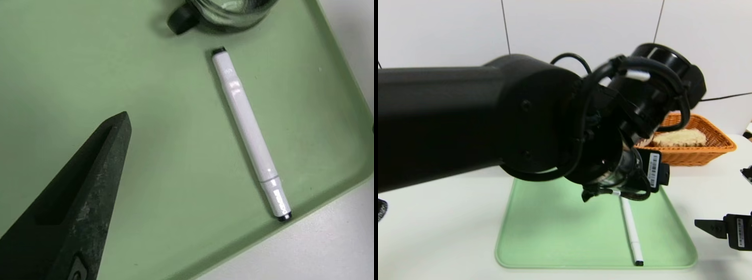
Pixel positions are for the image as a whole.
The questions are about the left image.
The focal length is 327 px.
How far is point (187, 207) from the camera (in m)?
0.272
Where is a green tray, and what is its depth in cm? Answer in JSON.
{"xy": [7, 77], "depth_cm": 25.5}
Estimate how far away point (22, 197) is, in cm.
25.1
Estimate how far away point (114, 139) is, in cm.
10.3
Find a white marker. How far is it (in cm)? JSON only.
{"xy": [249, 133], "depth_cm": 27.4}
